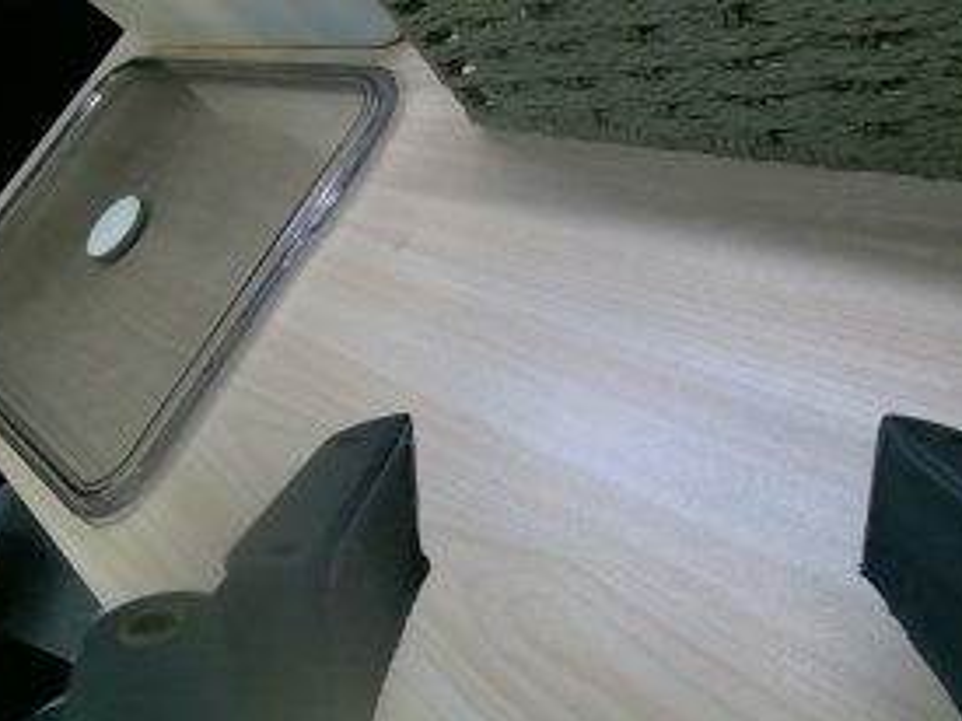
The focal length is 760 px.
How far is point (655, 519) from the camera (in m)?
0.163
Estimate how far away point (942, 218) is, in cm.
16.1
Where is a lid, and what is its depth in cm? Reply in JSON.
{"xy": [106, 292], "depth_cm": 34.4}
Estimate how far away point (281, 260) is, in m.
0.281
